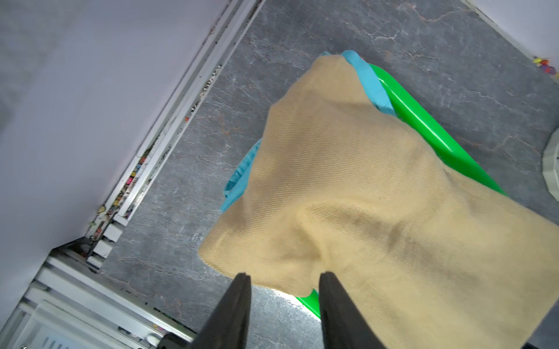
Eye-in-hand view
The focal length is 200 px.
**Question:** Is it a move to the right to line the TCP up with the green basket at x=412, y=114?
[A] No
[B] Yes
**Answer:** B

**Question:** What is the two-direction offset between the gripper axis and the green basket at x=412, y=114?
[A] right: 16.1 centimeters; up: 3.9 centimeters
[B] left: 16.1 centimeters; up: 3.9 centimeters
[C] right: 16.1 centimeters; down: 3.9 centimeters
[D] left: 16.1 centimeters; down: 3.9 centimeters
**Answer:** A

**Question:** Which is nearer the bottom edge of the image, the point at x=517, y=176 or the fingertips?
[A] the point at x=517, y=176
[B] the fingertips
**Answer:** B

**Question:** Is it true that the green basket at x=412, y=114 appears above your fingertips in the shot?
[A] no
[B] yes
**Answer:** B

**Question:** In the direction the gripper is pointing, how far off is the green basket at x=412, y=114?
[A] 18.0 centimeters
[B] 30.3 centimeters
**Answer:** A

